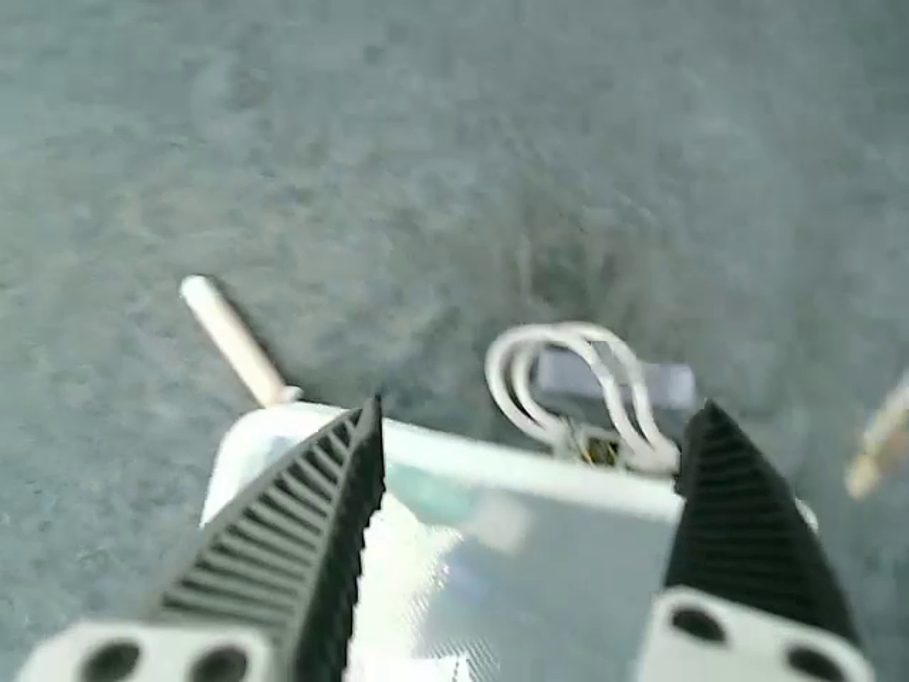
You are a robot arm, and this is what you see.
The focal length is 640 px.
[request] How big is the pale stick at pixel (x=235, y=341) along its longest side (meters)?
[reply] 0.070
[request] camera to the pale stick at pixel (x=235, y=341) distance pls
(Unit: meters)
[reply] 0.260
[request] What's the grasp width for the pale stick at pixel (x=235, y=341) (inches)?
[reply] 0.6
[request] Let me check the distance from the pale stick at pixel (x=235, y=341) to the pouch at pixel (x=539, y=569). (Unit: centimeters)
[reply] 15.1
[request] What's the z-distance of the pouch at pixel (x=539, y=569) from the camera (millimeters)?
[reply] 252
